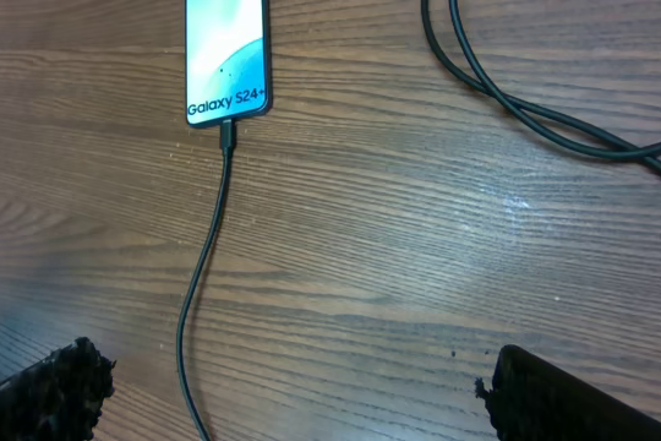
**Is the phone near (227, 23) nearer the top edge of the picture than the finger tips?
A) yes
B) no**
A) yes

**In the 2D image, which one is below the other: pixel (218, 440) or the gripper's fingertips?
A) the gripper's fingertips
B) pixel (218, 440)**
B) pixel (218, 440)

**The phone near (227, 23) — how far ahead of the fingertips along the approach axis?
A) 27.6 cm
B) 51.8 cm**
A) 27.6 cm

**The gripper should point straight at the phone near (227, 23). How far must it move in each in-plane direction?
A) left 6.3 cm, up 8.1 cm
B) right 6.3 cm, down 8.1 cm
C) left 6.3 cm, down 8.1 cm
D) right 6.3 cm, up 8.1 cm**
A) left 6.3 cm, up 8.1 cm

